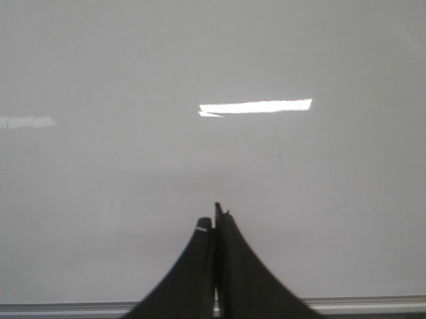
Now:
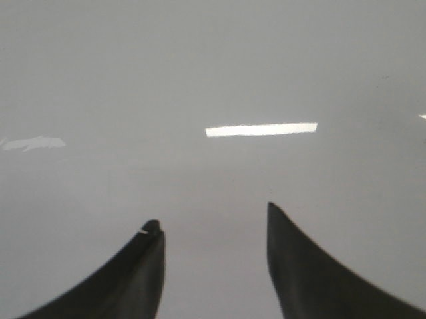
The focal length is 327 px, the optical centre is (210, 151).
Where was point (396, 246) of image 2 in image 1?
[398, 104]
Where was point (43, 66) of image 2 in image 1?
out of view
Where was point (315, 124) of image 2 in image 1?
out of view
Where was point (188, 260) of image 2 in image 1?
[166, 128]
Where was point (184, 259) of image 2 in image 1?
[162, 127]
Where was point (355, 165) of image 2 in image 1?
[354, 11]
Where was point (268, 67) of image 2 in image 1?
out of view
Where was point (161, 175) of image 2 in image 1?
[134, 31]
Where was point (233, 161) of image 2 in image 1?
[216, 12]
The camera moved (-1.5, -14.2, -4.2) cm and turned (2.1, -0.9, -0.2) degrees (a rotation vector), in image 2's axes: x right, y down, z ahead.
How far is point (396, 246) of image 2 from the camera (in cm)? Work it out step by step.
Match in image 1: (398, 104)
Lens distortion: small
With the camera's turn undone = (398, 104) rotated by (-2.1, 0.9, 0.2) degrees = (404, 116)
Disparity in y = 116 - 246 = -130 px
Pixels from centre = 116 - 151 = -35 px
Depth = (focal length * move down - pixels from centre * move ahead) / disparity = (327 * (-14.2) - (-35) * (-4.2)) / (-130) = (-4643.4 - 147) / (-130) = -4790.4 / (-130) = 36.8 cm
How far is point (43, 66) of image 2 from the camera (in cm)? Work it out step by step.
Match in image 1: out of view, so can't triangulate
Estimated depth ~ 40.2 cm
